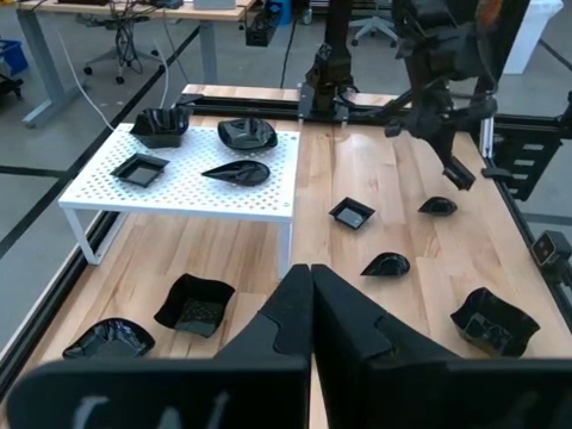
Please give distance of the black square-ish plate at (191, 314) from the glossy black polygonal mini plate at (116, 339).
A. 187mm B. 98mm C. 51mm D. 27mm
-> B
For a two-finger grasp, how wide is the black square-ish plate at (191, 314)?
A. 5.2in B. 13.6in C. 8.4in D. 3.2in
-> D
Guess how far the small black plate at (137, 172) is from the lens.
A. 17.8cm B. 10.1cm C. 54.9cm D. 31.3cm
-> C
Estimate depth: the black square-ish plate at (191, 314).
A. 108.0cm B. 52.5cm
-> B
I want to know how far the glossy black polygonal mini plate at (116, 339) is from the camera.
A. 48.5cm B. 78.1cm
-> A
